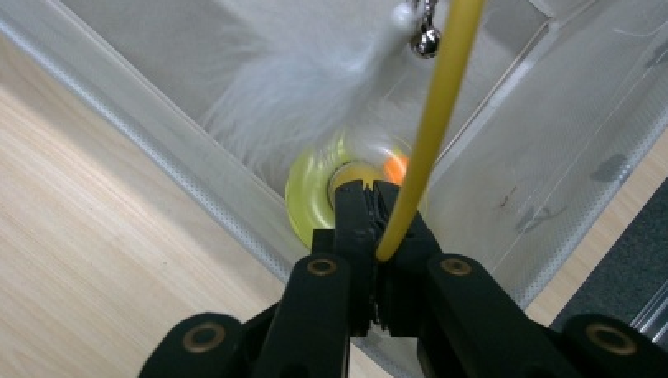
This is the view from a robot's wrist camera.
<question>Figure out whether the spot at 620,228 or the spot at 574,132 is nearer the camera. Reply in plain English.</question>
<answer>Comparing how far the spot at 574,132 and the spot at 620,228 are from the camera, the nearer is the spot at 574,132.</answer>
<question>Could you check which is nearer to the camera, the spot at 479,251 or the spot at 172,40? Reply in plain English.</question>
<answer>From the camera's viewpoint, the closer of the spot at 479,251 and the spot at 172,40 is the spot at 479,251.</answer>
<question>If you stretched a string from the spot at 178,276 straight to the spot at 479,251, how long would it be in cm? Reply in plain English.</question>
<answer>The spot at 178,276 and the spot at 479,251 are 24.9 centimetres apart.</answer>
